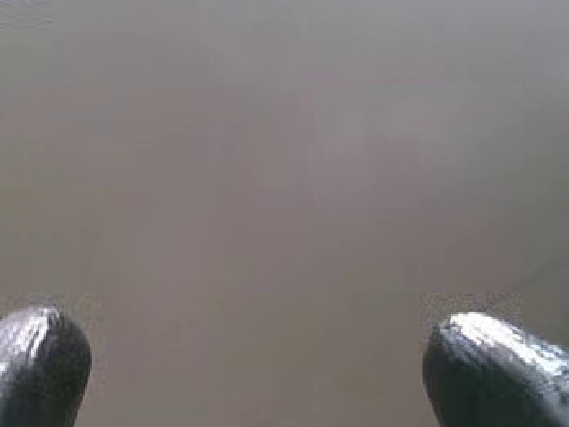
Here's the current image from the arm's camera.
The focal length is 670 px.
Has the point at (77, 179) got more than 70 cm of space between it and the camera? no
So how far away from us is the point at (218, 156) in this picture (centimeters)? around 34.5 cm
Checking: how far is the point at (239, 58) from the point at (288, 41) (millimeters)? around 31 mm
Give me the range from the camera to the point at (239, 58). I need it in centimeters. around 34.5 cm
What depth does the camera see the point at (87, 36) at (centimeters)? around 30.0 cm
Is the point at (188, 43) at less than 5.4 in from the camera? no
